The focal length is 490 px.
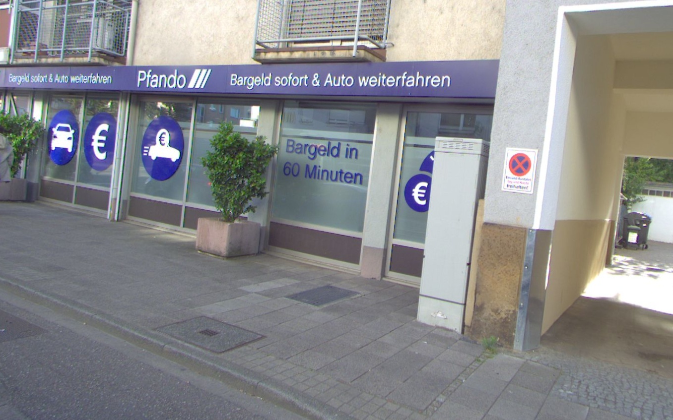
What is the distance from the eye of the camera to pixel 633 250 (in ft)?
60.0

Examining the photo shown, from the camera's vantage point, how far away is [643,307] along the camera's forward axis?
23.7 ft

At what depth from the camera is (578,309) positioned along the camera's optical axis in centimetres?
663

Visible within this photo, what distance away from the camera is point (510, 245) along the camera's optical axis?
4457mm

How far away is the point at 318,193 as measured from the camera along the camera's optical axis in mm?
7702

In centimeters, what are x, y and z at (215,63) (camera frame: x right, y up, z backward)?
(-210, 249, -884)

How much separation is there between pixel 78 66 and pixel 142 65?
55.0 inches

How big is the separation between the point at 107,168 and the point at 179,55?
9.71ft

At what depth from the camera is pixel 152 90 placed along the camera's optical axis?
354 inches

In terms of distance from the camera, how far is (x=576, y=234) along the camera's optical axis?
20.9 ft

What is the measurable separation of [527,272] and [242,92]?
5.22 m

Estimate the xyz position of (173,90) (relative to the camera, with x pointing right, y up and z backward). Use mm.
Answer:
(-2753, 1975, -8689)

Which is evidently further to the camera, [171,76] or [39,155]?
[39,155]

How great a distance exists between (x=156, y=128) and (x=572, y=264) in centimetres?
781

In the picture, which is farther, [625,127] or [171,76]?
[625,127]

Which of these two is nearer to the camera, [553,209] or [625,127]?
[553,209]

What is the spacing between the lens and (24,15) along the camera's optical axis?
11.4 metres

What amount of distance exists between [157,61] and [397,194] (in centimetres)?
570

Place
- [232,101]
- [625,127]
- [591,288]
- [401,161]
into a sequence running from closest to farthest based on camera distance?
[401,161] < [591,288] < [232,101] < [625,127]

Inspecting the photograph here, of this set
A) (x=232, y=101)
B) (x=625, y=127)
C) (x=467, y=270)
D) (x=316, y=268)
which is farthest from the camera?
(x=625, y=127)

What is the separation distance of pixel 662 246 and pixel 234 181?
70.8ft

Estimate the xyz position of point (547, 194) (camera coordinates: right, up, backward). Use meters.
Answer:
(1.96, 0.14, -4.37)

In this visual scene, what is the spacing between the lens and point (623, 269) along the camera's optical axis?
12477mm
